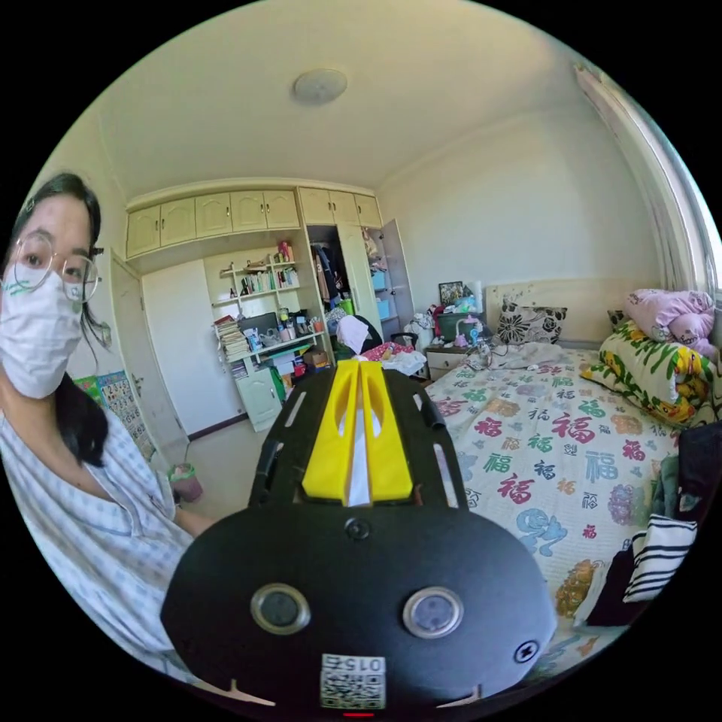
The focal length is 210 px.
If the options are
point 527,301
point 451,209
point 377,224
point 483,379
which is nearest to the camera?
point 483,379

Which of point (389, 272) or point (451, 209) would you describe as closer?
point (451, 209)

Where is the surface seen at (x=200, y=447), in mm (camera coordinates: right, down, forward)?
(-2115, 1043, 2155)

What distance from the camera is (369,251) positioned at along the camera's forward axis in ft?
9.889

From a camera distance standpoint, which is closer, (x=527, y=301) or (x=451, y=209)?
(x=527, y=301)

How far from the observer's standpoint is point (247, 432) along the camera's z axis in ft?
7.822

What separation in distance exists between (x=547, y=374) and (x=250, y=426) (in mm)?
3168

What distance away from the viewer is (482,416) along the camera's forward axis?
36.79 inches

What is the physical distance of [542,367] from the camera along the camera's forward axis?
1.236 m

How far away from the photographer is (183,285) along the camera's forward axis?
2.096m

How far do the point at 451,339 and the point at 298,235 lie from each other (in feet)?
7.699

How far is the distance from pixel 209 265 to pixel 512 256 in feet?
12.068

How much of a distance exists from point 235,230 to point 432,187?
8.169 ft

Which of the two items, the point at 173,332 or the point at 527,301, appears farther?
the point at 173,332

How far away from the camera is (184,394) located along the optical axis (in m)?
2.278

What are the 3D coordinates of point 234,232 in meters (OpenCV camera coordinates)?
(-1.493, -1.551, 1.890)

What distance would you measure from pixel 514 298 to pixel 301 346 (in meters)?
2.516

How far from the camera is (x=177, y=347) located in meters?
2.174

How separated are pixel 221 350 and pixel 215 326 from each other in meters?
0.450

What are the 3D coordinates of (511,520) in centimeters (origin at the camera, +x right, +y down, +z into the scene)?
(40.1, 41.6, 40.4)

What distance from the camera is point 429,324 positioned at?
8.031 feet

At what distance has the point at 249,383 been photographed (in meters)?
2.214

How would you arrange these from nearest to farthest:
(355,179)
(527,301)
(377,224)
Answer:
(527,301)
(355,179)
(377,224)
